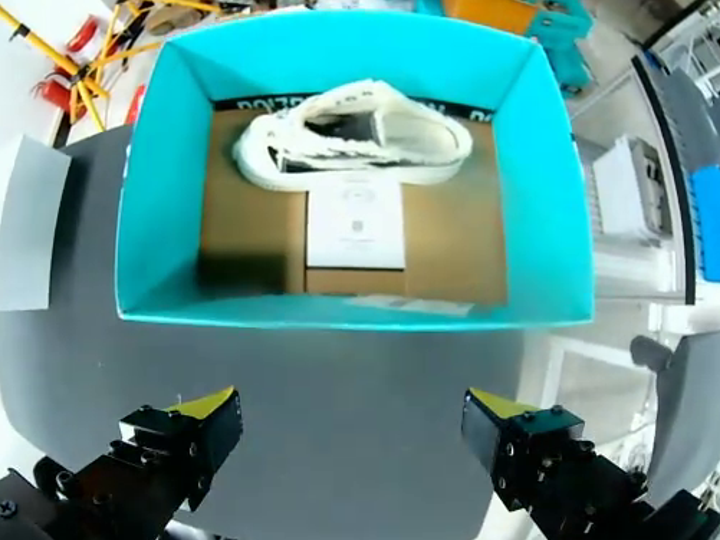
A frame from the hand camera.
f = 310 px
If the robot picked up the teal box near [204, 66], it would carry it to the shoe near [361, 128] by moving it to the right in the frame.
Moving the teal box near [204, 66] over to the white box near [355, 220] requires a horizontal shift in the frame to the right.
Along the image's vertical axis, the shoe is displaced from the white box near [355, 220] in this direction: up.
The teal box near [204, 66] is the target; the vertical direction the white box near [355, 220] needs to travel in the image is up.
